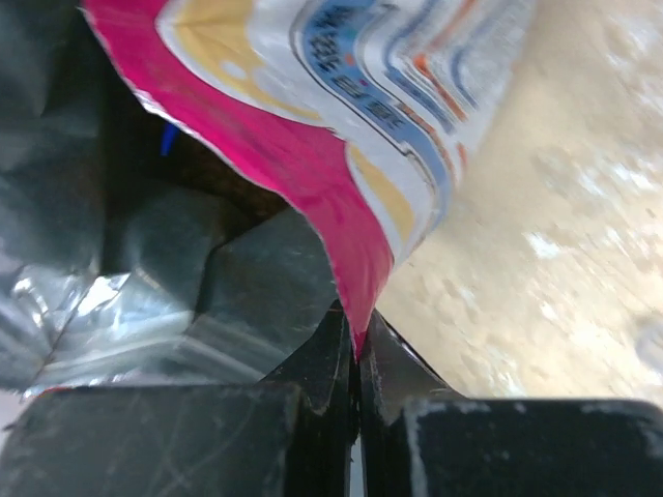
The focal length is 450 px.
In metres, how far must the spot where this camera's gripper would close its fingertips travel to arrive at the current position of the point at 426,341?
0.24

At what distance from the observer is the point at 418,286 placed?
0.37 metres

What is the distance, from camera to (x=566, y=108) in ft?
0.91

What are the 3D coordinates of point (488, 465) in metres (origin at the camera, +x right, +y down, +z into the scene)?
(0.011, 0.015, 0.029)

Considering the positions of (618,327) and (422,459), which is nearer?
(422,459)

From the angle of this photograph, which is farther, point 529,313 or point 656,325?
point 529,313

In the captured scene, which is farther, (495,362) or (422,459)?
(495,362)

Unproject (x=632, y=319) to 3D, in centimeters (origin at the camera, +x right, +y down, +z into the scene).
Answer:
(19.5, 4.6, 27.7)

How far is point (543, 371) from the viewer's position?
319mm

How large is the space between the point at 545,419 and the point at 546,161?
0.30 metres

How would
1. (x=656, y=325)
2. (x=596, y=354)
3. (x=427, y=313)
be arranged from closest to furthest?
1. (x=656, y=325)
2. (x=596, y=354)
3. (x=427, y=313)

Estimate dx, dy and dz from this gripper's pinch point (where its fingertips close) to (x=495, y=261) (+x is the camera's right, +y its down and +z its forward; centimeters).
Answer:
(11.4, -1.9, 17.6)

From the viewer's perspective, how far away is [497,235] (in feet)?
1.05

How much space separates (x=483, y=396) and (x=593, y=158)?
197 mm

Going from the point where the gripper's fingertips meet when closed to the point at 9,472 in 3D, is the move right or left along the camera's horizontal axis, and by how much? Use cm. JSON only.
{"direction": "left", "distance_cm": 2.9}

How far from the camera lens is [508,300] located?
32.5 centimetres

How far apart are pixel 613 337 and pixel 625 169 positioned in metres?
0.11

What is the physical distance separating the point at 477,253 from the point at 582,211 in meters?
0.08

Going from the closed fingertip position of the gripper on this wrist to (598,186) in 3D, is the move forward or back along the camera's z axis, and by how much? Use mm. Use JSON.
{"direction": "forward", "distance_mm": 127}

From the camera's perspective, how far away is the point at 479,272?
0.33 m

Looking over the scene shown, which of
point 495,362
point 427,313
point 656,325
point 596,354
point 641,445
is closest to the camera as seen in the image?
point 641,445

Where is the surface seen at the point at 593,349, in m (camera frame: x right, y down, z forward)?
(0.180, 0.069, 0.295)

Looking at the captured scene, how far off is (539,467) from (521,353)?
1.082 ft

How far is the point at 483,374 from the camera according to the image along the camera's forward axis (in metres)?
0.35

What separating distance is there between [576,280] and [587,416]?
0.988 feet

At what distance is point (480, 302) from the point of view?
338mm

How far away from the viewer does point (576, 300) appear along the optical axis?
0.971 feet
